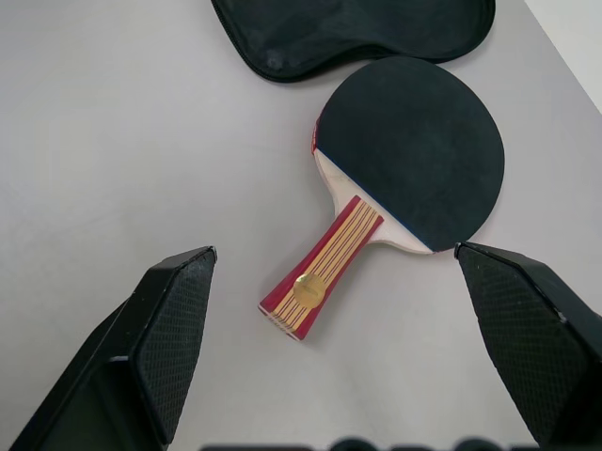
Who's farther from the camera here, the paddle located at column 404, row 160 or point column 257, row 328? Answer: the paddle located at column 404, row 160
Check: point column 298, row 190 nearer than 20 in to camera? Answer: yes
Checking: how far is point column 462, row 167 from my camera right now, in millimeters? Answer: 296 mm
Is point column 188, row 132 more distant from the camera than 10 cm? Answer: yes
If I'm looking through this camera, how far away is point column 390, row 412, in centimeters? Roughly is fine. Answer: 23 cm
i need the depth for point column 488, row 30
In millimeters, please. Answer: 364 mm
